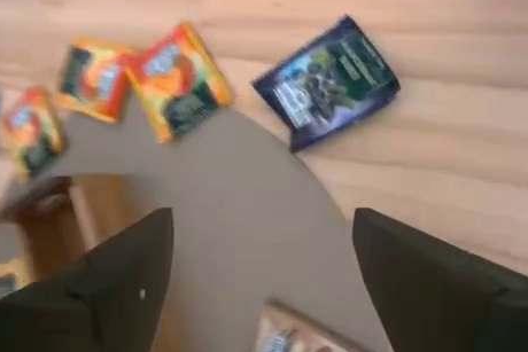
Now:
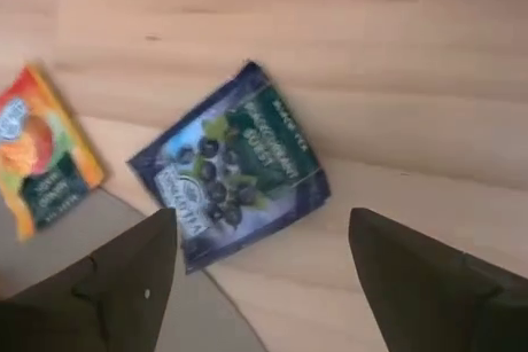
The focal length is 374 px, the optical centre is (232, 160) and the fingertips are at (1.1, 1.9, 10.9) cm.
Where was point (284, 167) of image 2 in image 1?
[367, 80]
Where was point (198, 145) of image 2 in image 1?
[306, 67]
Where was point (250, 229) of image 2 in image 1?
[340, 122]
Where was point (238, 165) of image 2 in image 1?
[334, 80]
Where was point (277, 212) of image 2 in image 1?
[359, 109]
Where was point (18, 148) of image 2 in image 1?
[167, 79]
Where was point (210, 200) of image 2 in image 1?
[313, 102]
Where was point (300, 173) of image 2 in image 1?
[377, 83]
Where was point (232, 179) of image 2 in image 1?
[330, 88]
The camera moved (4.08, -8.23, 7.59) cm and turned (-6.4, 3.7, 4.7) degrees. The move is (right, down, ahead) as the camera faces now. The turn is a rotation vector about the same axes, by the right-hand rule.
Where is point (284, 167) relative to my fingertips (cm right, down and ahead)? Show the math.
Match in image 1: (367, 80)
Lens distortion: small
Corrected for the turn = (367, 80) rotated by (6.4, -3.7, -4.7) degrees = (335, 27)
Shift in y = 27 - 167 = -140 px
Pixels from centre = 27 - 160 = -133 px
Depth = (focal length × move down - pixels from centre × move ahead) / shift = (374 × (-8.23) - (-133) × 7.59) / (-140) = (-3078.02 - (-1009.47)) / (-140) = -2068.55 / (-140) = 14.8 cm
Right of the camera = (x - centre x) × depth / focal length = (284 - 232) × 14.8 / 374 = 2.1 cm
Down from the camera = (y - centre y) × depth / focal length = (167 - 160) × 14.8 / 374 = 0.3 cm
From the fingertips = (right, down, depth) - fingertips = (2.1, 0.3, 14.8) - (1.1, 1.9, 10.9) = (1.0, -1.6, 3.9) cm
Between the fingers? no
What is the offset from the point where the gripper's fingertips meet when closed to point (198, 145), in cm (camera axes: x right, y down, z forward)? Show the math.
Match in image 1: (306, 67)
Lens distortion: small
Corrected for the turn = (306, 67) rotated by (6.4, -3.7, -4.7) degrees = (274, 17)
Shift in y = 17 - 145 = -128 px
Pixels from centre = 17 - 160 = -143 px
Depth = (focal length × move down - pixels from centre × move ahead) / shift = (374 × (-8.23) - (-143) × 7.59) / (-128) = (-3078.02 - (-1085.37)) / (-128) = -1992.65 / (-128) = 15.6 cm
Right of the camera = (x - centre x) × depth / focal length = (198 - 232) × 15.6 / 374 = -1.4 cm
Down from the camera = (y - centre y) × depth / focal length = (145 - 160) × 15.6 / 374 = -0.6 cm
From the fingertips = (right, down, depth) - fingertips = (-1.4, -0.6, 15.6) - (1.1, 1.9, 10.9) = (-2.5, -2.5, 4.7) cm
Between the fingers? no
